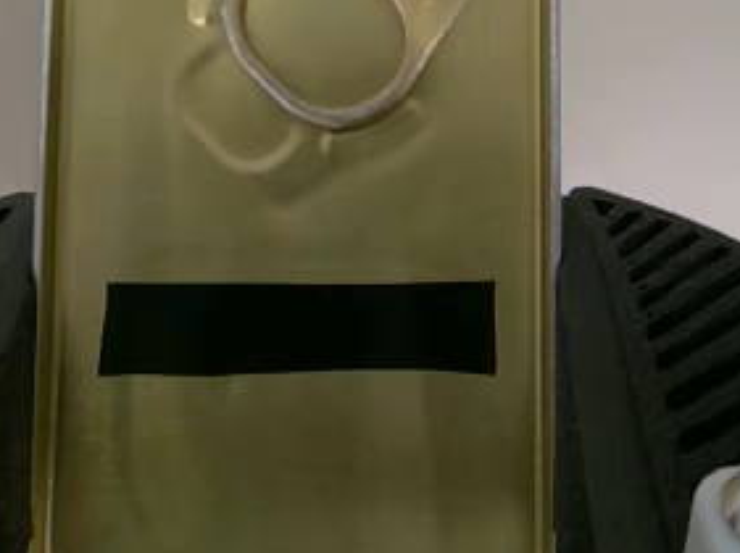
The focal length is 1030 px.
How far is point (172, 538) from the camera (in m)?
0.11
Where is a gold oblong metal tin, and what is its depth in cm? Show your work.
Location: (306, 551)
Edge pixels: (37, 260), (550, 268)
Apparent size = sqrt((550 - 37)^2 + (268 - 260)^2) = 513 px
Actual size: about 5.7 cm
Distance from the camera = focal length * actual size / apparent size = 1030 * 5.7 / 513 = 11.4 cm
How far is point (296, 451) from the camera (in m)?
0.11
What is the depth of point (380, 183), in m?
0.12
